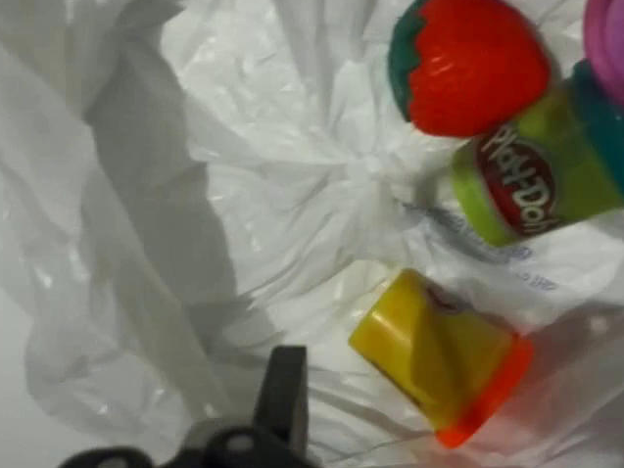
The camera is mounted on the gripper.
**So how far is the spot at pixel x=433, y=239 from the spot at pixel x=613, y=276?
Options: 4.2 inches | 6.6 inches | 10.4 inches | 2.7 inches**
2.7 inches

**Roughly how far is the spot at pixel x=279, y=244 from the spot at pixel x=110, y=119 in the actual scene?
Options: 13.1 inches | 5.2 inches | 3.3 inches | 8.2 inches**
3.3 inches

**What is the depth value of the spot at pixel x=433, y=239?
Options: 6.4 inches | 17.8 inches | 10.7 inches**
10.7 inches

